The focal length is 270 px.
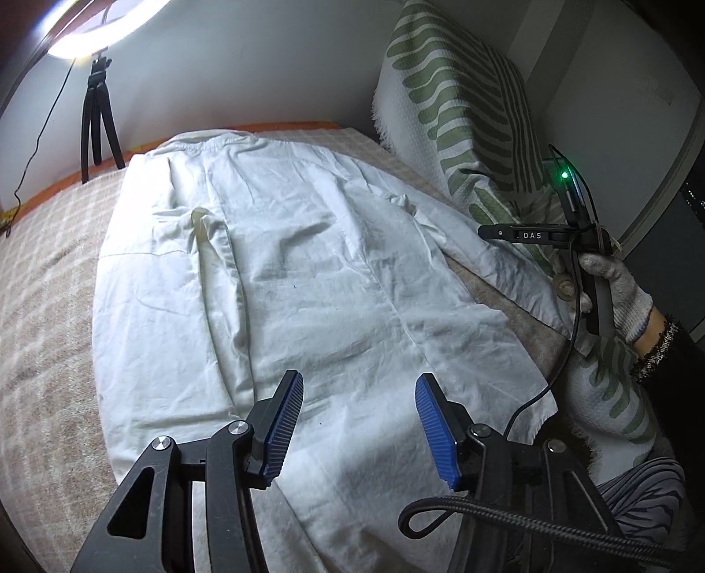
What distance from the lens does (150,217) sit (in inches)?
7.65

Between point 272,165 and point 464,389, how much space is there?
34.4cm

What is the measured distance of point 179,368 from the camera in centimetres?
13.3

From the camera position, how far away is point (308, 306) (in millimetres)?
202

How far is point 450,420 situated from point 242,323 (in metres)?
0.139

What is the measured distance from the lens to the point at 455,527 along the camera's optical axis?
0.123 m

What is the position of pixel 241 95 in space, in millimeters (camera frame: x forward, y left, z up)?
(366, 218, 401)

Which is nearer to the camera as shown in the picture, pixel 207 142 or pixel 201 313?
pixel 201 313

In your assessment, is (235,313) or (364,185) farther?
(364,185)

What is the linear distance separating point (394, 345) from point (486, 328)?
0.096m

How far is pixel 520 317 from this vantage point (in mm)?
279

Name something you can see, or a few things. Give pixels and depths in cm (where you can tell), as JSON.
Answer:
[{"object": "tripod", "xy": [99, 88]}, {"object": "beige checked bed cover", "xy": [48, 282]}, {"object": "white long-sleeved shirt", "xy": [317, 282], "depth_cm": 22.0}, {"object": "dark cupboard", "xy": [687, 220]}]

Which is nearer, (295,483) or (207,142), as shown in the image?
(295,483)

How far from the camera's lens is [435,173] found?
0.465 meters

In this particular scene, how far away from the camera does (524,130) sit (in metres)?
0.567

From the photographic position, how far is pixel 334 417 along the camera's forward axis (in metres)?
0.159

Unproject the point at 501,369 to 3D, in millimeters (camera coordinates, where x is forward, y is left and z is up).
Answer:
(220, -135, -58)

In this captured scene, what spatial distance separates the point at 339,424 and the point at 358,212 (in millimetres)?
218
